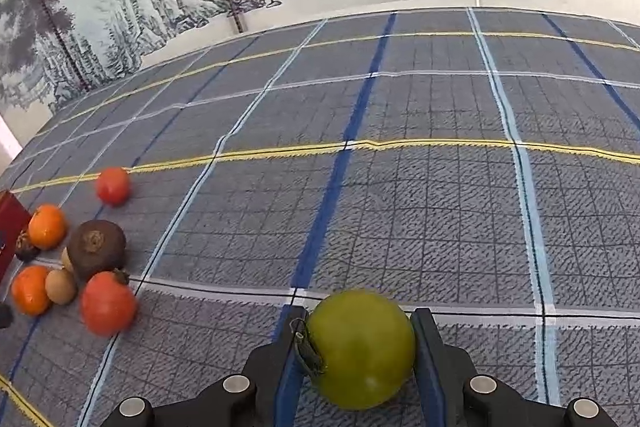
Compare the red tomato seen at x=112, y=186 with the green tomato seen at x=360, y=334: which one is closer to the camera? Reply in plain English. That would be the green tomato.
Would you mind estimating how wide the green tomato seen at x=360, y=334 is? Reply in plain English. I'd estimate 2.9 centimetres.
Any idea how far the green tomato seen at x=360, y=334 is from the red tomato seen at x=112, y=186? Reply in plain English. Close to 23.8 centimetres.
